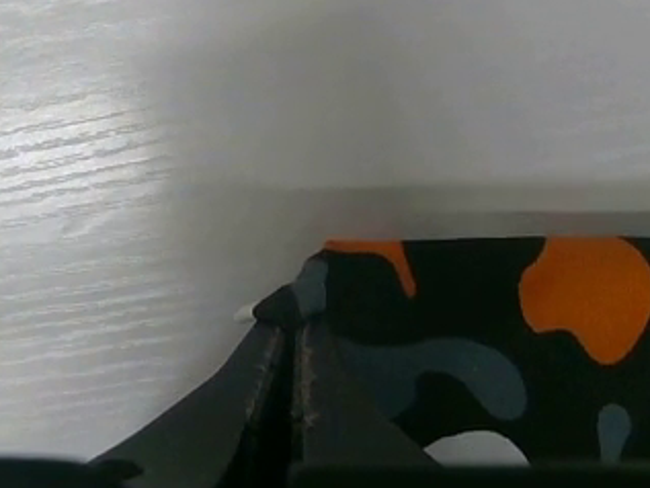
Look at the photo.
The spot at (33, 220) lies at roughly 15.7 cm from the camera.
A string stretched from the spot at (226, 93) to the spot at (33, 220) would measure 4.5 cm.
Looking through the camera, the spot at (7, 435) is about 17.0 cm away.
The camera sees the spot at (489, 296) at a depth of 15.0 cm.
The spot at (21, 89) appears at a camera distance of 14.9 cm.
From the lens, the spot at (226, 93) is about 15.2 cm away.
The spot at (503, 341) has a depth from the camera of 15.1 cm.
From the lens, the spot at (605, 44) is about 15.3 cm away.
